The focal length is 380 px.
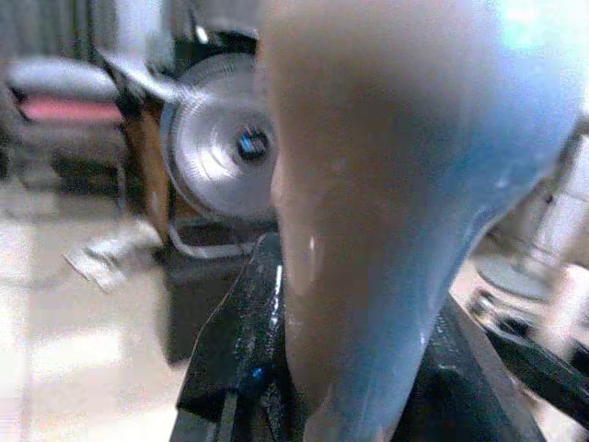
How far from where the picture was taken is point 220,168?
3.101 feet

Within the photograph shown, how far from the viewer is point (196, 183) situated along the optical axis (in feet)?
3.010

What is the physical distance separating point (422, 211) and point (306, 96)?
0.025 meters

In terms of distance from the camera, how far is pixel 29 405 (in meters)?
0.850

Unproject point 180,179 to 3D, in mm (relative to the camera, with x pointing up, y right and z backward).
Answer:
(98, -274, -896)

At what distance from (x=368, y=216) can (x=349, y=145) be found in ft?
0.037

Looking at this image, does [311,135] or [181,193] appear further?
[181,193]

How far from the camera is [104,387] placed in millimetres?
913

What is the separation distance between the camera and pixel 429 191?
0.056 metres

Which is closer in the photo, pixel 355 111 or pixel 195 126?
pixel 355 111

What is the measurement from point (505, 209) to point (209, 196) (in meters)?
0.915

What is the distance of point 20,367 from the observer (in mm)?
921

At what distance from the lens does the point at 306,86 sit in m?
0.059

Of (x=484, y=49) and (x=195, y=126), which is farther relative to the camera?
(x=195, y=126)

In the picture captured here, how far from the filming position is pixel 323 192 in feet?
0.203

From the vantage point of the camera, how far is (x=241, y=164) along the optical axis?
96.5 cm

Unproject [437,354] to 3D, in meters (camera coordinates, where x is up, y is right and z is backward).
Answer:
(-0.022, 0.024, -0.062)

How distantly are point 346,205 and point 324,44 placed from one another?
24 mm

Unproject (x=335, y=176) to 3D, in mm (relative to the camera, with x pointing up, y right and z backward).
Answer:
(7, 6, -60)

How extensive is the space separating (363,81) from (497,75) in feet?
0.060

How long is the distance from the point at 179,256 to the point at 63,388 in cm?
41.1
